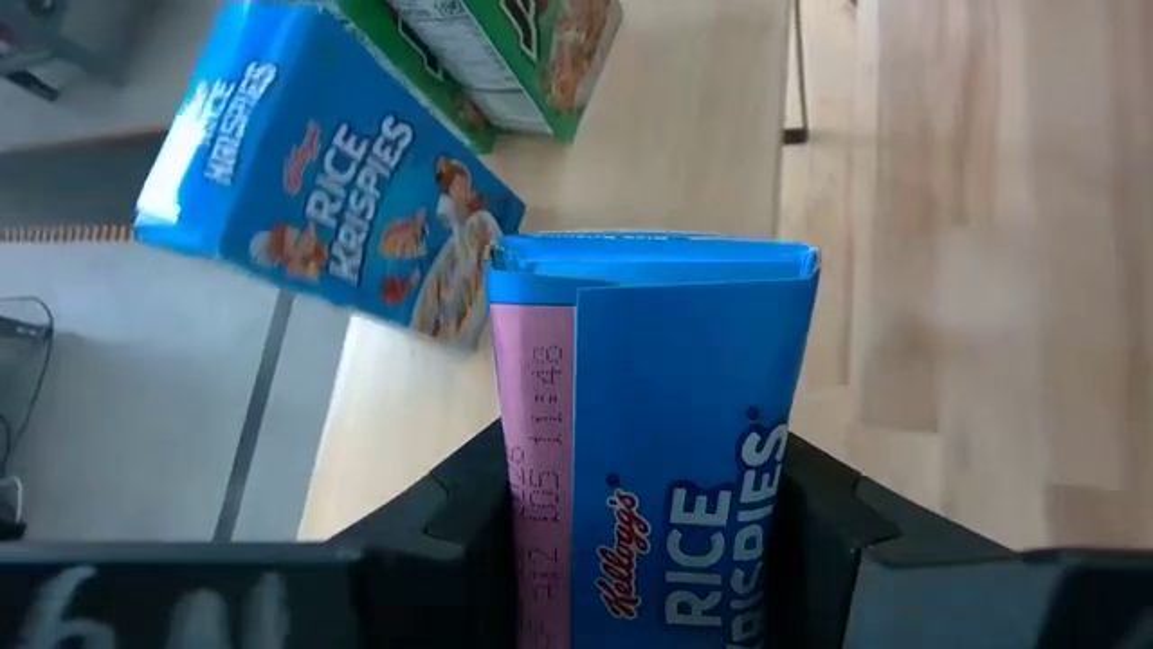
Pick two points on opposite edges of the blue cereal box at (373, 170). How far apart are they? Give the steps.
True size: about 12.7 cm
Endpoints: (180, 107), (519, 219)
Size in the image = sqrt((519 - 180)^2 + (219 - 107)^2) = 357 px
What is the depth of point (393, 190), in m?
0.19
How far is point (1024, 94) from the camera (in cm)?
33.1
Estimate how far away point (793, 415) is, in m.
0.33
